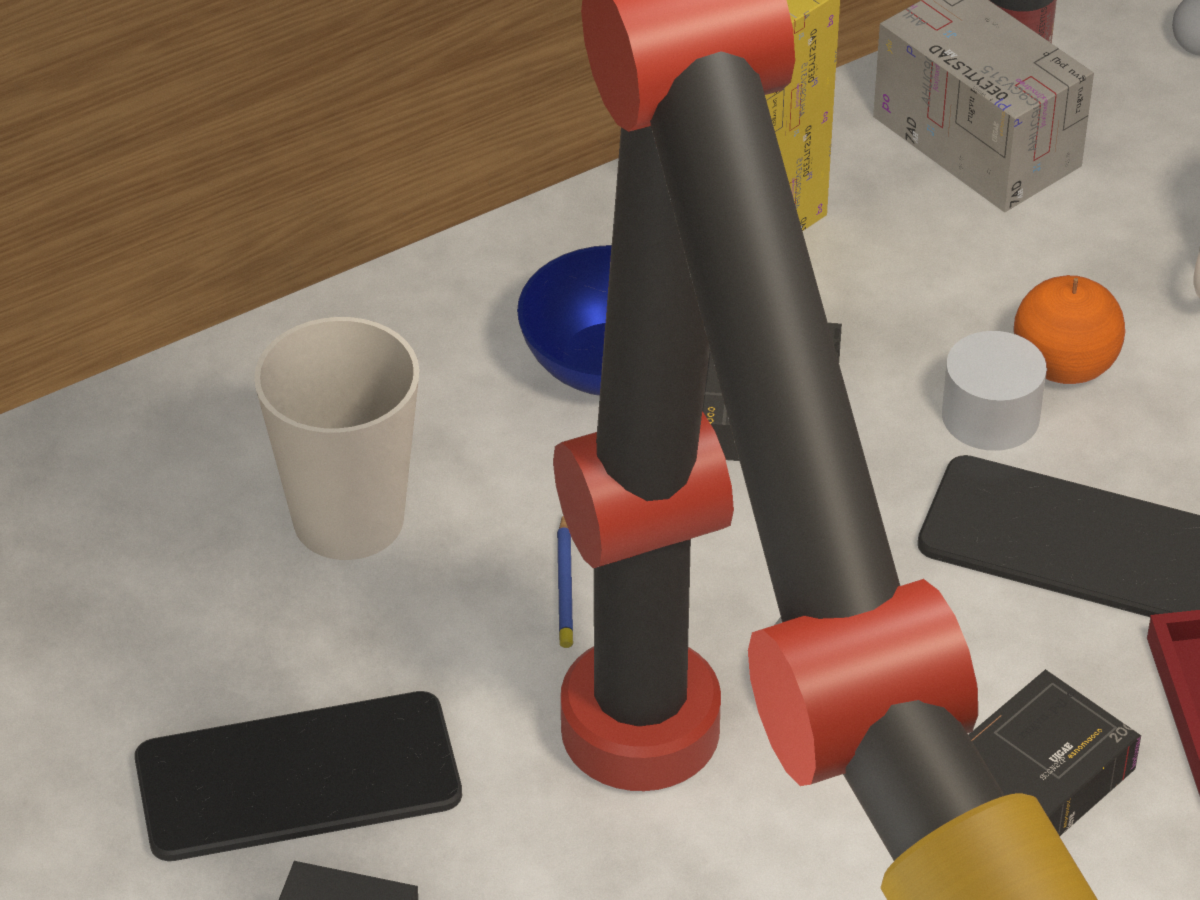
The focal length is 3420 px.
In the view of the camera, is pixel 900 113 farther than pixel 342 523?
Yes

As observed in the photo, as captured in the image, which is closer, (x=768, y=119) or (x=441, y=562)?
(x=768, y=119)

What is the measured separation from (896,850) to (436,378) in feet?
2.415

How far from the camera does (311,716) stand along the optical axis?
1773 mm

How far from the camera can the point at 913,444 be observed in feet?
6.301

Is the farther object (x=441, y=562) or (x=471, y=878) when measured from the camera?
(x=441, y=562)

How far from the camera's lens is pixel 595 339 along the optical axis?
6.478 feet

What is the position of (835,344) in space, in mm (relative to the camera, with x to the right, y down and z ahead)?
(133, -60, 1934)

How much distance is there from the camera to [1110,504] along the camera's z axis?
1877mm

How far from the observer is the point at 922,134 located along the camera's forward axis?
2084mm

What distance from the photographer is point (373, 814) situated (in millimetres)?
1729

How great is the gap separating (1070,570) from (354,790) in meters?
0.407

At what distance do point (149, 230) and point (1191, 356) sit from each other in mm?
1424

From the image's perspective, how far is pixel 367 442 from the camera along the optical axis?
5.851ft

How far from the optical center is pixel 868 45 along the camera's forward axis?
3351mm

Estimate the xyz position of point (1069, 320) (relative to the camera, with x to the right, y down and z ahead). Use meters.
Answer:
(0.263, -0.073, 1.913)

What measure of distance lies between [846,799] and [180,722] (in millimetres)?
348

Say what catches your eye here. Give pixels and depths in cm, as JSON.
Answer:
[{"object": "pen", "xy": [565, 585], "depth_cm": 183.7}]
